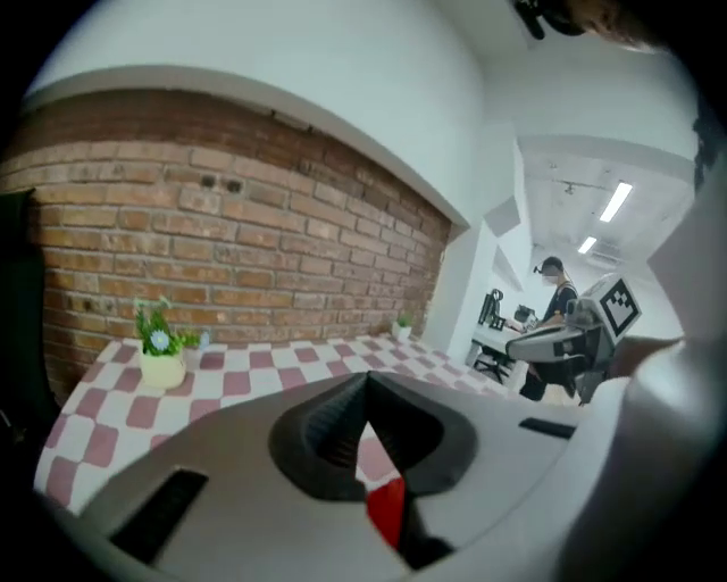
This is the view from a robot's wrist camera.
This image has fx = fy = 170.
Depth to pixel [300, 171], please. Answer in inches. 17.1 inches
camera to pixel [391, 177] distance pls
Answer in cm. 62.8 centimeters
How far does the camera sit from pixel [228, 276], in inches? 15.8 inches
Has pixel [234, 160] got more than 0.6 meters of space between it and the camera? Nope
